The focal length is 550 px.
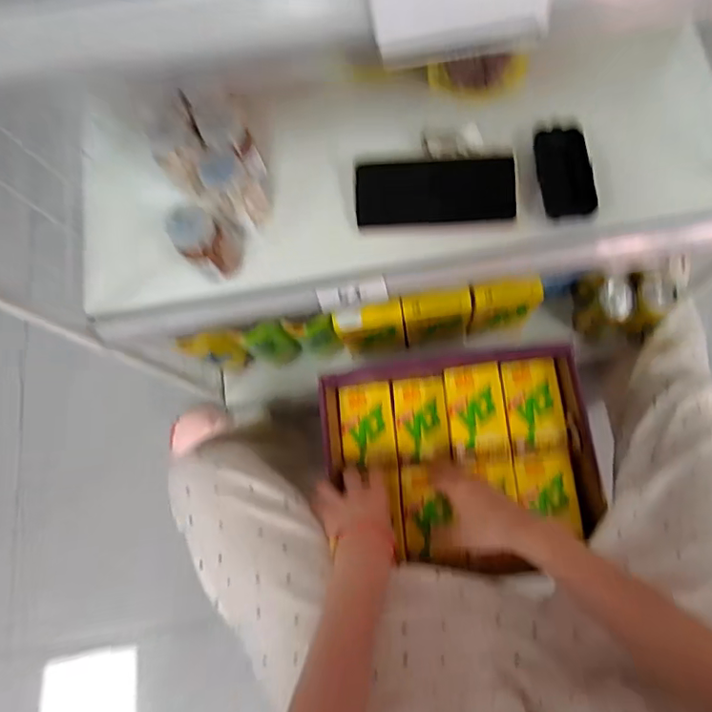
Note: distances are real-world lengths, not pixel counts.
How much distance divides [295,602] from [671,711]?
290 mm

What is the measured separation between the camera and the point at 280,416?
865mm

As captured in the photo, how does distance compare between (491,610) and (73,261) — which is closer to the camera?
(491,610)

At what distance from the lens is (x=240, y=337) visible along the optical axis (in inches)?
29.25

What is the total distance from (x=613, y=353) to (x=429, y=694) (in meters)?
0.707

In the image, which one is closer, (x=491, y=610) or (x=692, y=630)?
(x=692, y=630)

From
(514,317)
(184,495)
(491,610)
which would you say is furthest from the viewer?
(514,317)

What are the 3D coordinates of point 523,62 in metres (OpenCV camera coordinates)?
(0.179, -0.315, 0.553)

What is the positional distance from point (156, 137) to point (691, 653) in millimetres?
612

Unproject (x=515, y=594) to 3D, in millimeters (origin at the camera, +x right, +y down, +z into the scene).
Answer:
(144, 212, 490)

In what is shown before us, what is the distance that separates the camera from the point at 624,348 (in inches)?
35.82

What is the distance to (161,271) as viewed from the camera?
580 mm

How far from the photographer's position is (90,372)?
1.130 meters

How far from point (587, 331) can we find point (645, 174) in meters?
0.288

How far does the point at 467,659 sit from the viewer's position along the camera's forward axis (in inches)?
17.59

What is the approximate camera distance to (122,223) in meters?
0.579

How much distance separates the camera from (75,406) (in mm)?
1129

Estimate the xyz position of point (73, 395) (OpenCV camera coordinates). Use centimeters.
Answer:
(-53.4, 7.1, 112.7)

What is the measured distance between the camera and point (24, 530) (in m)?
1.096

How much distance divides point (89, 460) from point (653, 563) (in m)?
1.016

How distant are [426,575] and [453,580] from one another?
26mm

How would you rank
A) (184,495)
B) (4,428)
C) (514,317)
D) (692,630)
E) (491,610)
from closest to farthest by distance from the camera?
(692,630)
(491,610)
(184,495)
(514,317)
(4,428)

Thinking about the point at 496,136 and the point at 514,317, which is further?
the point at 514,317
